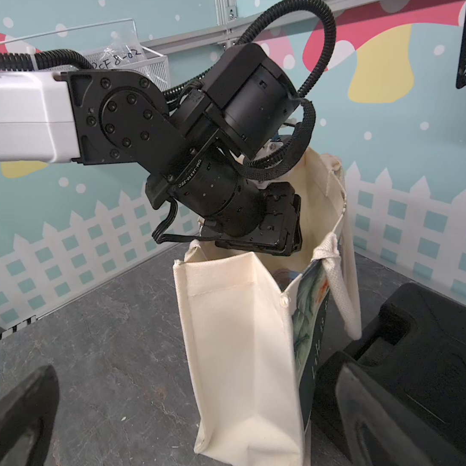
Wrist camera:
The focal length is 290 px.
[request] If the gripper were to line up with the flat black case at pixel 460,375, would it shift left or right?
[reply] right
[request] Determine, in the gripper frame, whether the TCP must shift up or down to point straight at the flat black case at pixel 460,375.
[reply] down
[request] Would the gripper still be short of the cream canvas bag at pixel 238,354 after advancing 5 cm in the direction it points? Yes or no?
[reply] Yes.
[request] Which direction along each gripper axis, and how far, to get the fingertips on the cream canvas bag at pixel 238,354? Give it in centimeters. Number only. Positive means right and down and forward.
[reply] 3.4, 12.1, 11.7
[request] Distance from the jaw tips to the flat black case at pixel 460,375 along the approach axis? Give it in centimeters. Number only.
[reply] 14.7
